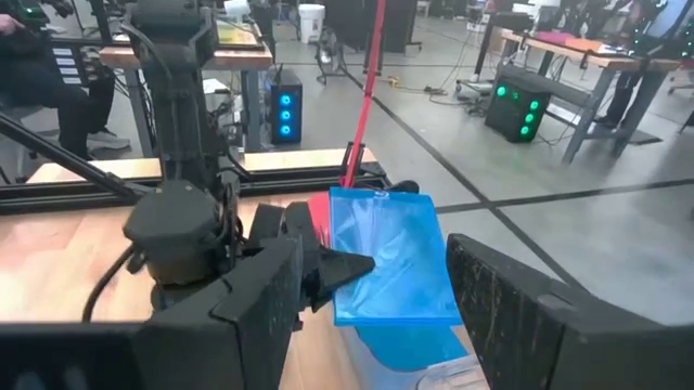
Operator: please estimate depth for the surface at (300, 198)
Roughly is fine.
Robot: about 72 centimetres
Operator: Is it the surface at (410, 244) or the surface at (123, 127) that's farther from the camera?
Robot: the surface at (123, 127)
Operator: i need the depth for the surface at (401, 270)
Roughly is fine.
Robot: about 38 centimetres
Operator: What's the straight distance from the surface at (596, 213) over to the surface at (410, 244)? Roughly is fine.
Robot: about 259 centimetres
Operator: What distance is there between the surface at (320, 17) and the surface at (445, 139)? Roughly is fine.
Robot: about 276 centimetres
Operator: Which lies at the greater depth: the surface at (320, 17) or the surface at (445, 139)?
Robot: the surface at (320, 17)
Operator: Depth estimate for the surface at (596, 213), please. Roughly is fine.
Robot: about 239 centimetres
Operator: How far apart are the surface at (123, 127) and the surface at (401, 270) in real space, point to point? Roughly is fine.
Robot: about 283 centimetres
